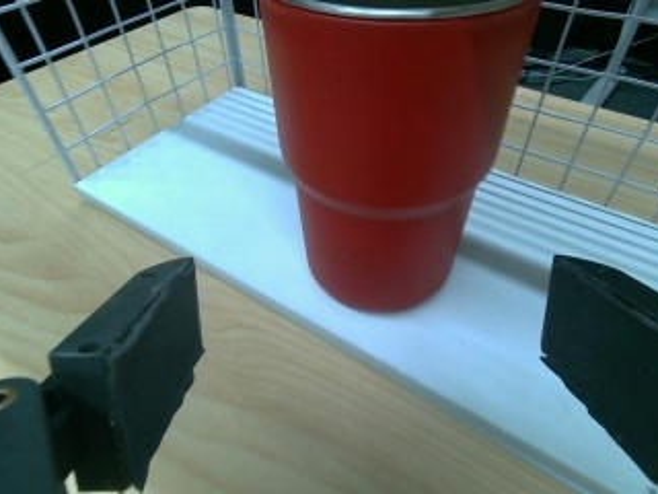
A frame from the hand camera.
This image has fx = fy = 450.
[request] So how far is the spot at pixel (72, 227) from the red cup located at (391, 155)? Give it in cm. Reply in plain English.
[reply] distance from the spot at pixel (72, 227) to the red cup located at (391, 155) is roughly 22.1 centimetres
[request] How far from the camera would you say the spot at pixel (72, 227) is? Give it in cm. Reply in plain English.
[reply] The depth of the spot at pixel (72, 227) is 27.5 centimetres.
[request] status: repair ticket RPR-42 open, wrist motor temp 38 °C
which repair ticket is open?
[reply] The open repair ticket is RPR-42.
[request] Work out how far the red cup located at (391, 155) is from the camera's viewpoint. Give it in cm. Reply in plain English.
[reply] The red cup located at (391, 155) sits 14.4 centimetres from the camera.
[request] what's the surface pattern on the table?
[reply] light wood grain
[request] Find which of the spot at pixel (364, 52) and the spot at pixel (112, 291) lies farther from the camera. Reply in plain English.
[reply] Of the spot at pixel (364, 52) and the spot at pixel (112, 291), the camera is farther from the spot at pixel (112, 291).
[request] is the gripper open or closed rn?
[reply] The gripper is open, with its two fingers spread apart.
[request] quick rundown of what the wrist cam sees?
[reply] A red tumbler with a metallic rim stands on a white board with wire mesh around its edges, all on a wooden surface. Two dark gripper fingers show at the left and right, and the background beyond the mesh is dark.
